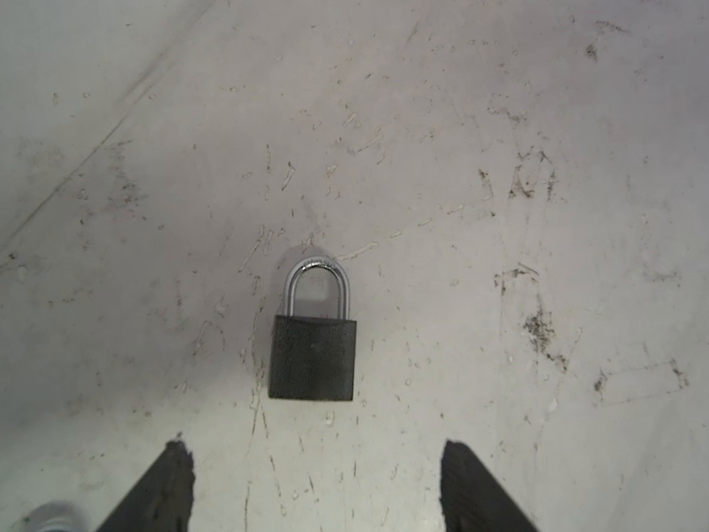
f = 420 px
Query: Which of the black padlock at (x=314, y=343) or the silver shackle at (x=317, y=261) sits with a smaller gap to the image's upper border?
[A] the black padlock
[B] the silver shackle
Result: B
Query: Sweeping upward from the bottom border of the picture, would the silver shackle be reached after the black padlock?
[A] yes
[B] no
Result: A
